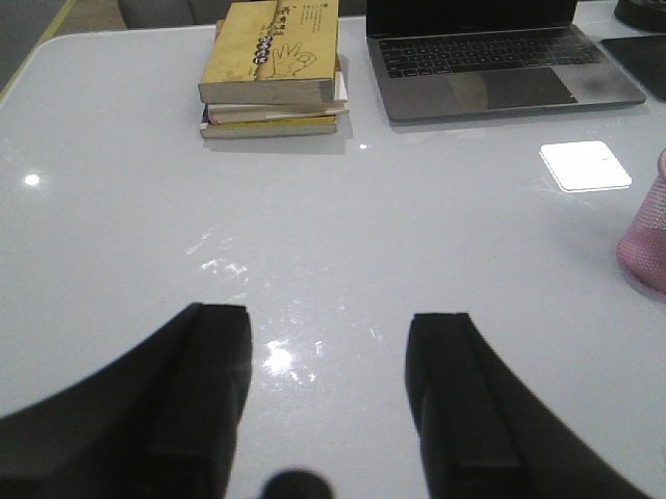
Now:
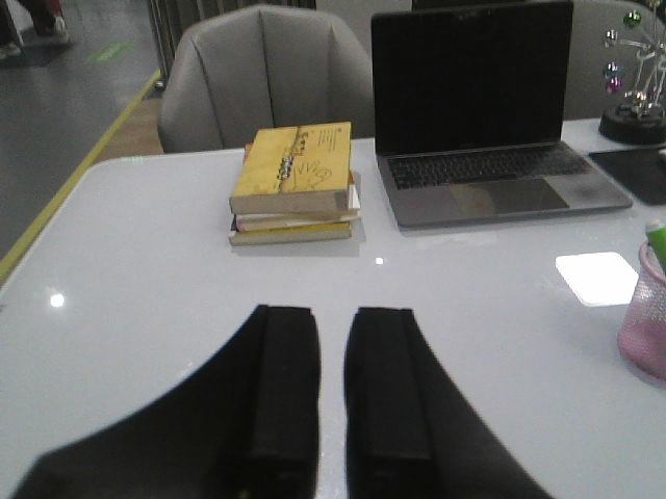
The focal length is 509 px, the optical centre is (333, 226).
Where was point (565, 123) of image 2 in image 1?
[579, 4]
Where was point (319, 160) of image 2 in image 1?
[302, 42]
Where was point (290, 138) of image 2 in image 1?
[269, 14]
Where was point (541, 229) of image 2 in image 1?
[545, 126]
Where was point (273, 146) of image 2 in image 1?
[248, 23]
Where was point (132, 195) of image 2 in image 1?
[90, 78]
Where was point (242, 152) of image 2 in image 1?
[214, 29]
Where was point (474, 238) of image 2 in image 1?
[471, 136]
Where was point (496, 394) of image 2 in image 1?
[487, 306]
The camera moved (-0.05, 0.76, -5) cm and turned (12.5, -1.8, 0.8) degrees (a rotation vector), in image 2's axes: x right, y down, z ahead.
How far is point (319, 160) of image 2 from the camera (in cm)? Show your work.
Same point in image 1: (302, 42)
Lens distortion: small
Without the rotation = (302, 42) rotated by (-12.5, 1.8, -0.8) degrees = (318, 161)
Shift in x = 318 − 319 = -1 px, too small to triangulate
Estimated depth ≈ 67.9 cm
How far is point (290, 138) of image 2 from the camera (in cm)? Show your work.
Same point in image 1: (269, 14)
Lens distortion: small
Without the rotation = (269, 14) rotated by (-12.5, 1.8, -0.8) degrees = (287, 136)
Shift in x = 287 − 290 = -3 px, too small to triangulate
Estimated depth ≈ 75.4 cm
